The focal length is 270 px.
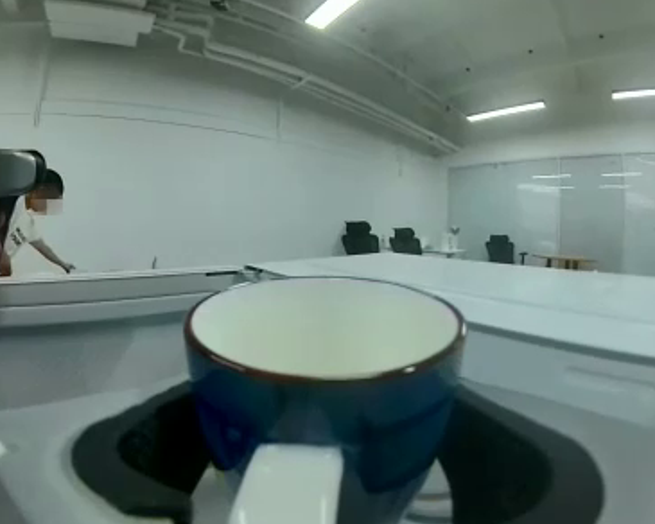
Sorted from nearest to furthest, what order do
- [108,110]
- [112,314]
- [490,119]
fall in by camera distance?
[112,314] → [108,110] → [490,119]

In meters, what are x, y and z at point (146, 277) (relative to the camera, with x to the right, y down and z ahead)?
(-0.176, 0.017, 0.236)

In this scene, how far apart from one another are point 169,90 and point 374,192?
3.307m

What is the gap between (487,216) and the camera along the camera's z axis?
4935 mm

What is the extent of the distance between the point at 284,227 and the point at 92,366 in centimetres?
332.7

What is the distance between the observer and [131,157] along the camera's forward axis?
2.303 meters

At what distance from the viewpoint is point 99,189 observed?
2164 millimetres

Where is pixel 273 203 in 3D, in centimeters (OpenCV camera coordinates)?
(-68.5, -73.9, 334.8)

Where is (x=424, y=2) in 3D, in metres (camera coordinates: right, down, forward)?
(1.178, -3.090, 2.339)

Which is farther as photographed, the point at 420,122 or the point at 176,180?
the point at 420,122

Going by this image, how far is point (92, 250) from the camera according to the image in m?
2.207

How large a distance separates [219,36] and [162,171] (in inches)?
62.23

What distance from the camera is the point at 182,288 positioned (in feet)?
0.850

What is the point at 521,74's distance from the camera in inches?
131.06

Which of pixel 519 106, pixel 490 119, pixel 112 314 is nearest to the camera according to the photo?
pixel 112 314

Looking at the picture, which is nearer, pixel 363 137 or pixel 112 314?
pixel 112 314

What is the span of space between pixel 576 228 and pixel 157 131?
20.406 ft

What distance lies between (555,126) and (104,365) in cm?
602.0

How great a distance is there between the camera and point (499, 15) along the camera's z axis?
2289mm

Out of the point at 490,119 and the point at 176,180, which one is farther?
the point at 490,119

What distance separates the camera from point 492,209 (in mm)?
4824

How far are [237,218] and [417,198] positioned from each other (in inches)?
141.61

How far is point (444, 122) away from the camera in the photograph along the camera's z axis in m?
5.252
